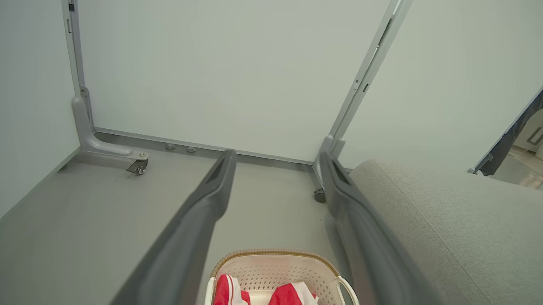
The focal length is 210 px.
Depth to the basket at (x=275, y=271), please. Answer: 51.2 centimetres
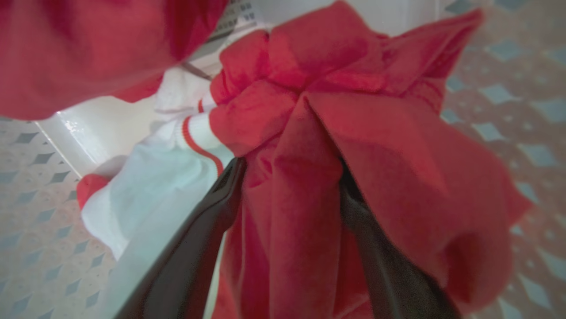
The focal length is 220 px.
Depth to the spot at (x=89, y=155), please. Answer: 11.4 centimetres
